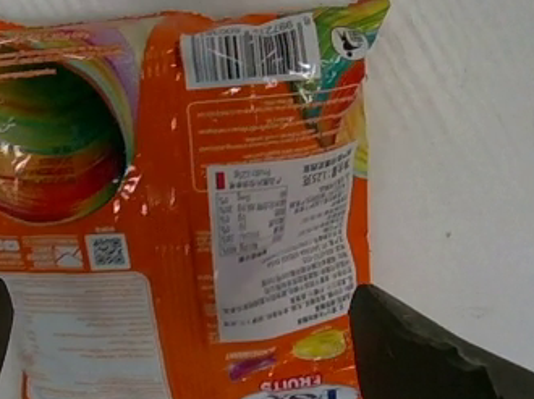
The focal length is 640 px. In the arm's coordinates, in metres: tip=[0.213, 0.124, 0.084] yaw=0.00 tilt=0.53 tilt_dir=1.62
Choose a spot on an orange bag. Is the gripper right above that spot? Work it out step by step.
Orange bag: at (164, 167)
Spot straight below the gripper: (188, 239)
Gap right in the image ≈ -0.006 m
Gap up in the image ≈ 0.021 m
Image right, in the arm's axes = (cos(yaw), sin(yaw)) = (cos(0.00), sin(0.00)) = (1.000, 0.000)
Image up, in the arm's axes = (-sin(yaw), cos(yaw)) = (0.000, 1.000)
Move = gap right * image right + gap up * image up = -0.006 * (1.000, 0.000) + 0.021 * (0.000, 1.000) = (-0.006, 0.021) m
Goal = tip + move = (0.213, 0.124) + (-0.006, 0.021) = (0.207, 0.145) m
Distance to move = sqrt((-0.006)^2 + 0.021^2) = 0.022 m
Lined up (within 0.02 m)? 0.022 >= 0.02, so no
